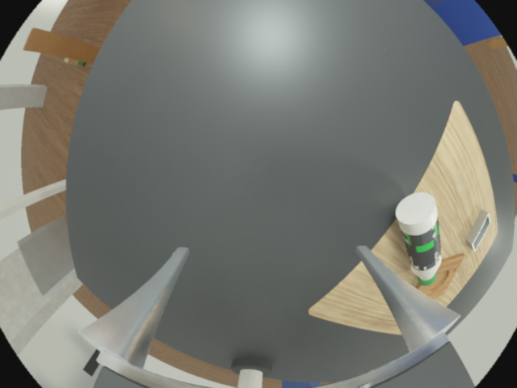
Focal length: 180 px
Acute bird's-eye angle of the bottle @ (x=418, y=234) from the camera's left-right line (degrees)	52
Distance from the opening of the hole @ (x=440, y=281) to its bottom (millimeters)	6
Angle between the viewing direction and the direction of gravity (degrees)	17
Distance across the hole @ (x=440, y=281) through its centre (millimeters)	49
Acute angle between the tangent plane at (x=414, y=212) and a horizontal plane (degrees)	90
